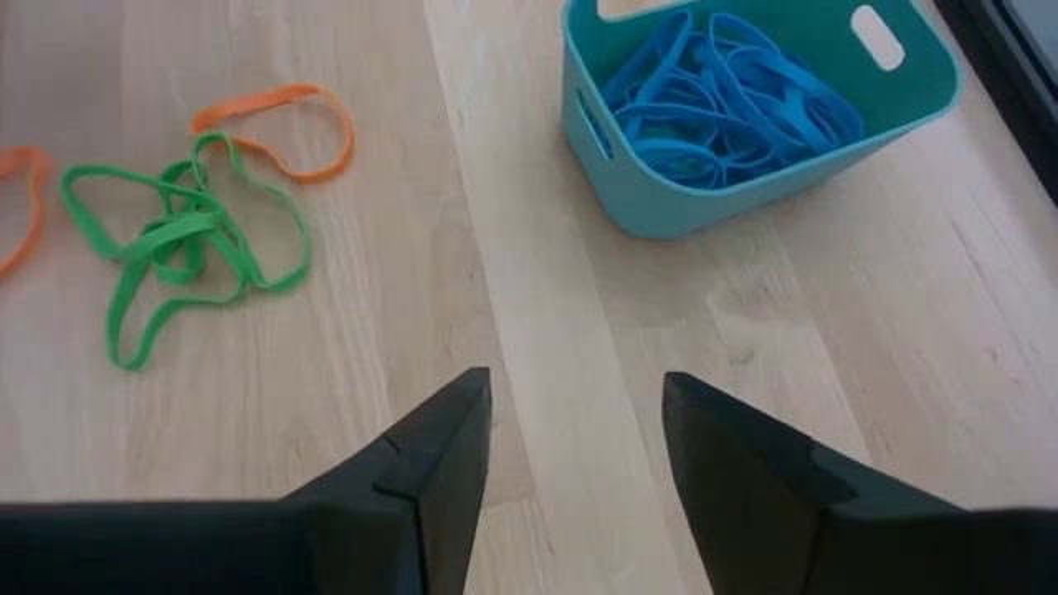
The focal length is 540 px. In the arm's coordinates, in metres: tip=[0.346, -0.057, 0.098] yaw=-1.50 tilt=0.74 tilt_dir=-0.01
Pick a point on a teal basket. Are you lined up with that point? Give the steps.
Teal basket: pixel (761, 116)
Going straight down, the gripper lands at: (537, 448)
Gap right in the image: about 0.093 m
Gap up in the image: about 0.133 m
Image right, in the arm's axes = (cos(yaw), sin(yaw)) = (cos(-1.50), sin(-1.50)) = (0.071, -0.997)
Image up, in the arm's axes = (-sin(yaw), cos(yaw)) = (0.997, 0.071)
Move = gap right * image right + gap up * image up = 0.093 * (0.071, -0.997) + 0.133 * (0.997, 0.071) = (0.139, -0.083) m
New position = tip + move = (0.346, -0.057) + (0.139, -0.083) = (0.485, -0.140) m
Length of the move = sqrt(0.139^2 + (-0.083)^2) = 0.162 m
Lined up (within 0.02 m)? 0.162 >= 0.02, so no
